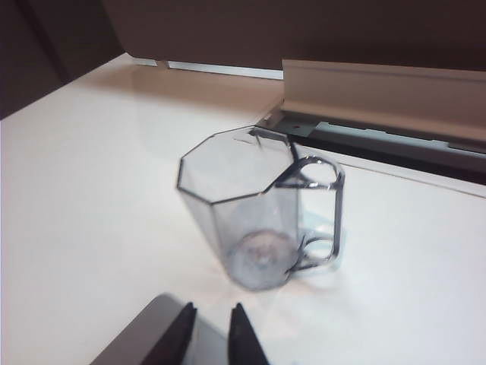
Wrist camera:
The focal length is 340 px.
1. Sideways distance, fingertips to the cup @ (250, 205)? [meters] Round it.
Right by 0.01 meters.
2. If the end effector travels 0.04 meters straight along where it's pointed, does it stop short of the cup @ (250, 205)?
Yes.
